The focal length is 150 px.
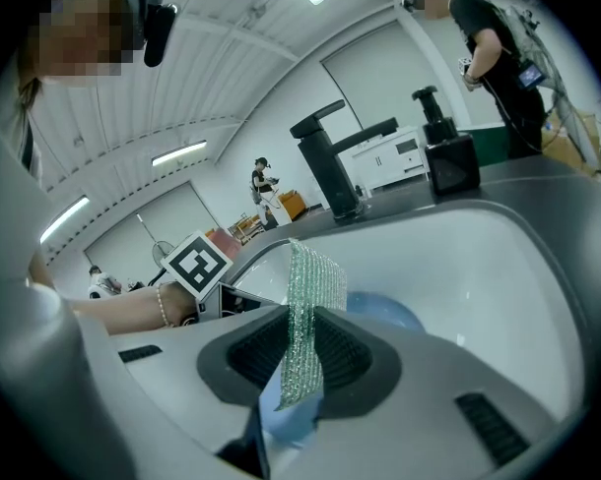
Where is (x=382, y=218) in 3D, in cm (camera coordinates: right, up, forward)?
(11.8, 3.0, 19.7)

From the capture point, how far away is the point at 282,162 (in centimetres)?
308.3

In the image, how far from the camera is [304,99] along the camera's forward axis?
2.081 metres

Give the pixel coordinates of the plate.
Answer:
[383, 311]

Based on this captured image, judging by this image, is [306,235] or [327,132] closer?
[306,235]

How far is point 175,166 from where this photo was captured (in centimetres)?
298.5

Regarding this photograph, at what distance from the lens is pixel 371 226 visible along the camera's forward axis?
0.212 metres

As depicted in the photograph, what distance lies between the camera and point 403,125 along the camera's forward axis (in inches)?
67.28

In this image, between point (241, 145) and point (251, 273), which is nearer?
point (251, 273)

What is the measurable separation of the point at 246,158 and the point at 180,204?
2.255 metres

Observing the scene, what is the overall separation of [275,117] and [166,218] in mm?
3705

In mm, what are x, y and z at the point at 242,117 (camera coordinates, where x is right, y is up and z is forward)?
(-1275, 2706, 2597)

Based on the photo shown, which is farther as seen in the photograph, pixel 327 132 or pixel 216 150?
pixel 216 150

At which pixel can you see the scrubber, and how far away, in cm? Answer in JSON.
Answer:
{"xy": [304, 313], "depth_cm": 10.4}

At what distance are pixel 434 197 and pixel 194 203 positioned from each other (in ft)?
16.229

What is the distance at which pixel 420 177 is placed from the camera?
5.730 ft

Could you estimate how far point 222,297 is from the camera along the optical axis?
0.185m

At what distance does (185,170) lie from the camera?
3418 millimetres

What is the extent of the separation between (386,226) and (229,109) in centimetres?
369.9
